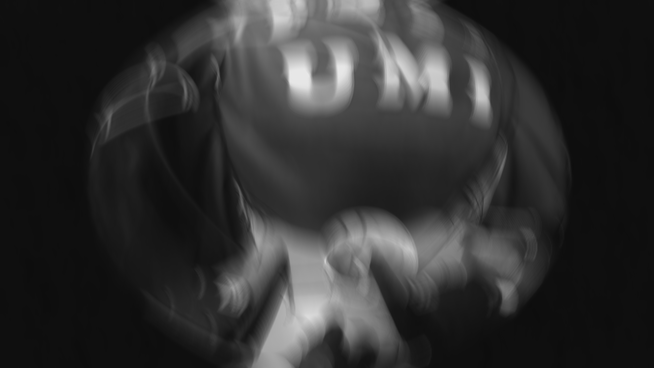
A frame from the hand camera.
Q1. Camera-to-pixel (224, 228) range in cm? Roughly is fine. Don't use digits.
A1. Seventy-nine centimetres.

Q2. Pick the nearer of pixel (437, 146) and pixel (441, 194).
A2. Pixel (437, 146).

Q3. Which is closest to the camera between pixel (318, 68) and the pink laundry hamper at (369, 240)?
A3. Pixel (318, 68).

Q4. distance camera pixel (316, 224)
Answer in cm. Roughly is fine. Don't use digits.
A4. One hundred three centimetres.

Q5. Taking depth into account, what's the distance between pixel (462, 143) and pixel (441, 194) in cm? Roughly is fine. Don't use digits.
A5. Thirty-four centimetres.

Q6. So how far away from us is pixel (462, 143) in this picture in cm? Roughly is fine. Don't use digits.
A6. Fifty-four centimetres.

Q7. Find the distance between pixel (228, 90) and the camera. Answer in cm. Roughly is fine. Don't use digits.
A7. Fifty-two centimetres.

